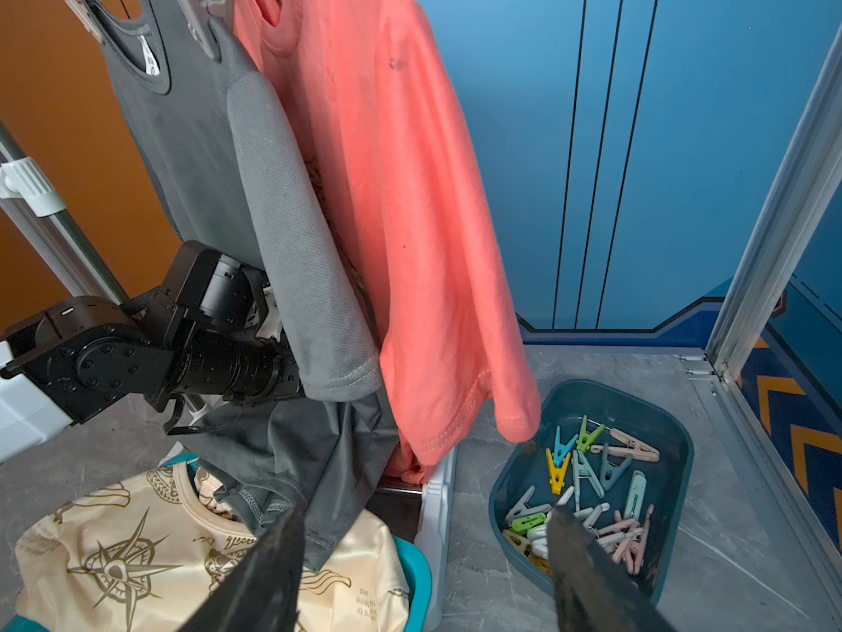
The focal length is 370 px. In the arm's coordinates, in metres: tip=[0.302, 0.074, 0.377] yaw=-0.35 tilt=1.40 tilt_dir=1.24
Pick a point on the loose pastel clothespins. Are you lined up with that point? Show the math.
Loose pastel clothespins: pixel (592, 477)
Spot straight below the gripper: below the picture
Offset right in the picture ~ 0.160 m
Offset up in the picture ~ 0.215 m
Picture right, in the arm's axes = (cos(yaw), sin(yaw)) = (cos(-0.35), sin(-0.35)) = (0.939, -0.343)
Picture up, in the arm's axes = (-sin(yaw), cos(yaw)) = (0.343, 0.939)
Move = offset right * picture right + offset up * picture up = 0.160 * (0.939, -0.343) + 0.215 * (0.343, 0.939) = (0.224, 0.147) m
Target = tip + move = (0.302, 0.074) + (0.224, 0.147) = (0.526, 0.221) m
Distance to move = sqrt(0.224**2 + 0.147**2) = 0.268 m
Lined up (within 0.02 m)? 0.268 >= 0.02, so no
